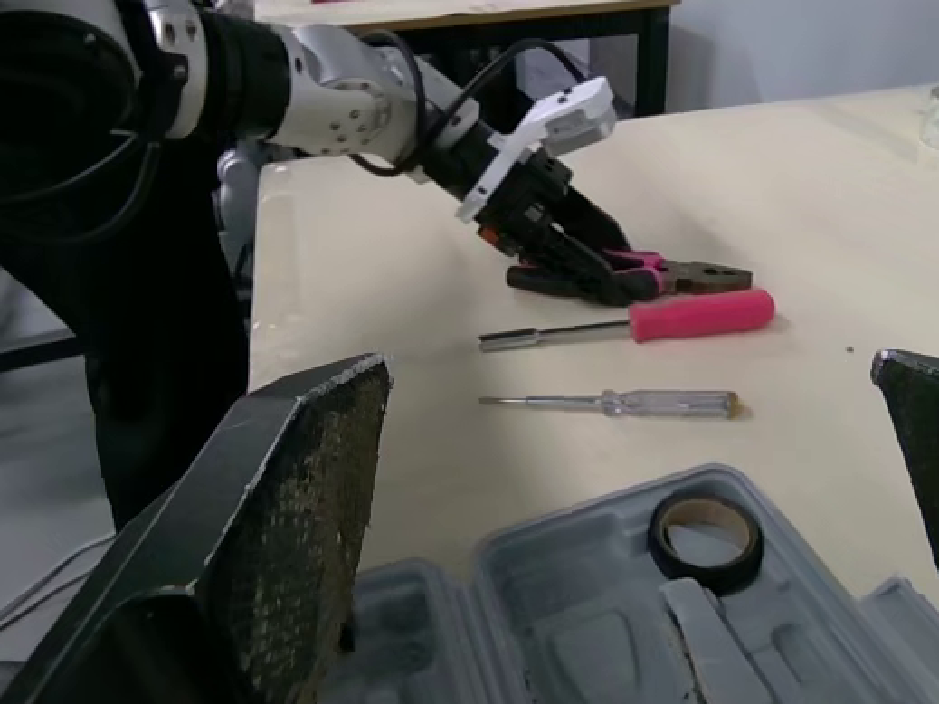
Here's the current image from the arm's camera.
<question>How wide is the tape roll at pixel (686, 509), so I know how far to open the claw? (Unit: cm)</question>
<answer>4.5 cm</answer>
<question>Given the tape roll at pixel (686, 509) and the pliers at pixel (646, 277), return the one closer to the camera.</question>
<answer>the tape roll</answer>
